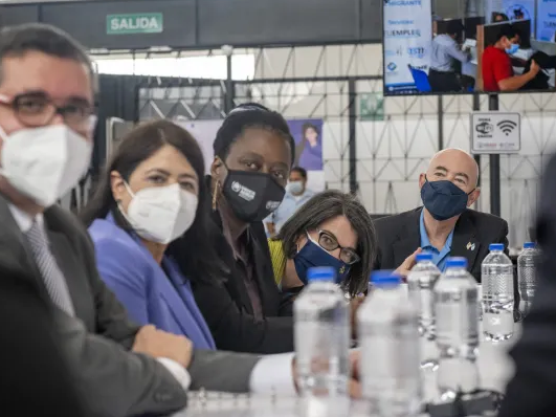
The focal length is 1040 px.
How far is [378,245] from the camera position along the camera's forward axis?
199 inches

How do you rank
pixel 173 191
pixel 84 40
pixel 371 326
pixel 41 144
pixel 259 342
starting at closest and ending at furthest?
pixel 371 326 < pixel 41 144 < pixel 173 191 < pixel 259 342 < pixel 84 40

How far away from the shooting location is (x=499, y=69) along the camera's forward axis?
831 cm

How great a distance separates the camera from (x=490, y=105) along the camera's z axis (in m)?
8.58

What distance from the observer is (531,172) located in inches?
508

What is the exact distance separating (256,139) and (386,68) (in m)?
5.07

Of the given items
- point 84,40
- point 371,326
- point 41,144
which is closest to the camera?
point 371,326

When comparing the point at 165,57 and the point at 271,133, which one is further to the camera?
the point at 165,57

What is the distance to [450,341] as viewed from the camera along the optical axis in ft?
7.74

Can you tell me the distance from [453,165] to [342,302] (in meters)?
3.49

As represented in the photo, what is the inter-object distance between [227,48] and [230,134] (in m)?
9.17

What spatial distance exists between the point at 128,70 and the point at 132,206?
34.9 feet

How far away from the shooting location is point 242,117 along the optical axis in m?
3.46

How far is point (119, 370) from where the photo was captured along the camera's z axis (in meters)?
1.97

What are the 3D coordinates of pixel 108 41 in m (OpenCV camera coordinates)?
(-2.08, -2.05, 12.67)

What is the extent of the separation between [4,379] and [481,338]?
3.20m

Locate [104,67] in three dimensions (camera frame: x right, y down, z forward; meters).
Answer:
(-2.18, -1.77, 12.96)

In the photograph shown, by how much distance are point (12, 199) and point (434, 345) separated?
1.33 m

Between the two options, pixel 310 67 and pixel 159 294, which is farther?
pixel 310 67

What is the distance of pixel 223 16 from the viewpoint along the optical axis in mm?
12559

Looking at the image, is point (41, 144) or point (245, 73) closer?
point (41, 144)

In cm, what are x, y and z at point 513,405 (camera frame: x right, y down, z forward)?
(23, 19, 101)

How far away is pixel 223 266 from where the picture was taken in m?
2.99
